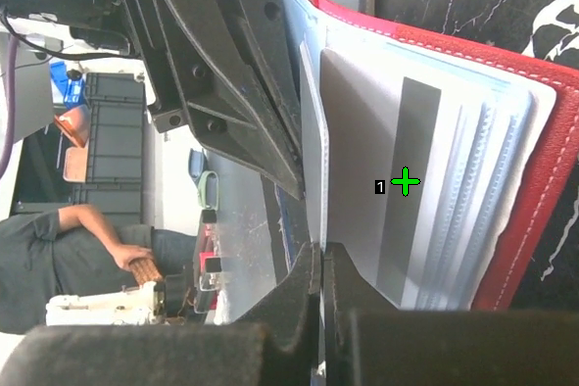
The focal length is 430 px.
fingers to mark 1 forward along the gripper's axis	8 millimetres
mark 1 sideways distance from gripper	25 millimetres right
